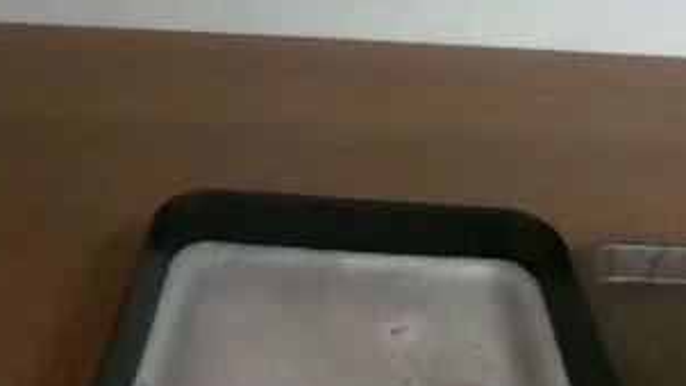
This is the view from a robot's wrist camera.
- What's the 3D distance the spot at column 387, row 330 to the spot at column 28, row 51, in cm? Tell me briefly.
- The distance is about 38.8 centimeters.
- Pick the nearer of the spot at column 7, row 371 and the spot at column 391, row 182. Tell me briefly.
- The spot at column 7, row 371, it seems.
- What depth does the camera see the spot at column 28, row 51 at, in cm? Tell me briefly.
- Depth: 55.7 centimeters.
